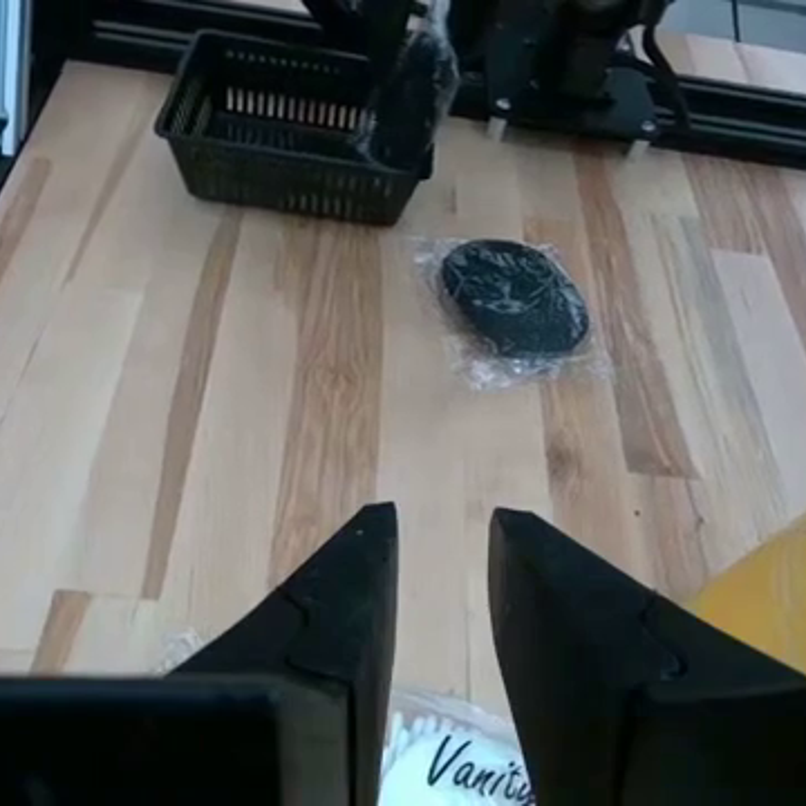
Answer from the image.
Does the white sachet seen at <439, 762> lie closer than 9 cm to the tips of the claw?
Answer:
No.
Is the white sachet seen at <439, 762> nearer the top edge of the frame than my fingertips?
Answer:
No.
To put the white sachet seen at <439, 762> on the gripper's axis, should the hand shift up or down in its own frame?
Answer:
Down.
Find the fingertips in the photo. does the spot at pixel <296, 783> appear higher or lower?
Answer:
Lower.
